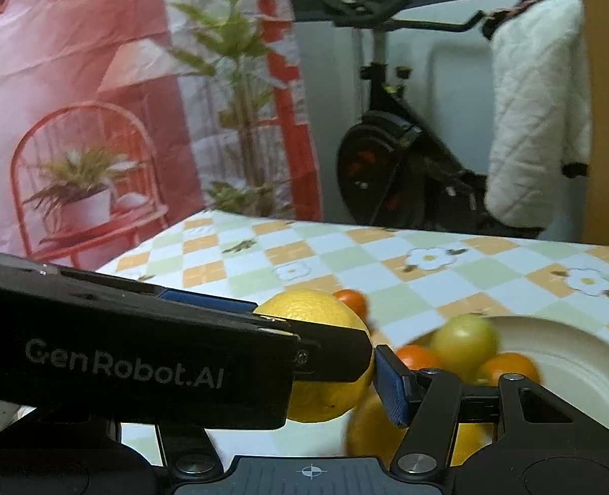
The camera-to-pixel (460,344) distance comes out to 8 inches.
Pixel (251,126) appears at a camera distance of 42 inches.
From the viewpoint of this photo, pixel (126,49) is 32 inches away.
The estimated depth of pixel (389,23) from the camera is 42 inches.
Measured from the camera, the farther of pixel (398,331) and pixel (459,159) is pixel (459,159).
